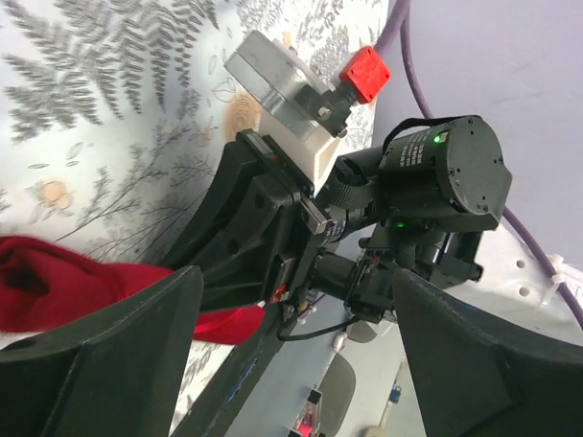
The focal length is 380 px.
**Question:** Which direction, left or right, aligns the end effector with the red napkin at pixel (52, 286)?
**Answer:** It's left for the red napkin at pixel (52, 286).

